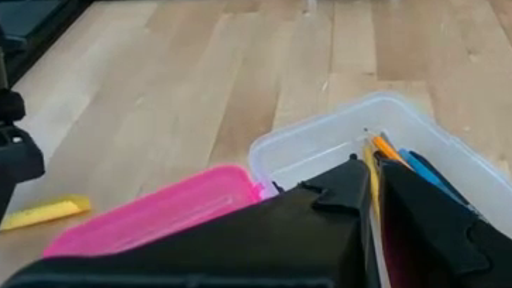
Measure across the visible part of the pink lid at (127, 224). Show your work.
True span ≈ 13.1 cm
Edges: (45, 256), (249, 179)
Span in the image = sqrt((249 - 45)^2 + (256 - 179)^2) = 218 px
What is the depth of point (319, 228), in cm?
6.9
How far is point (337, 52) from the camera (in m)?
0.49
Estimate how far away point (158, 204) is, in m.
0.30
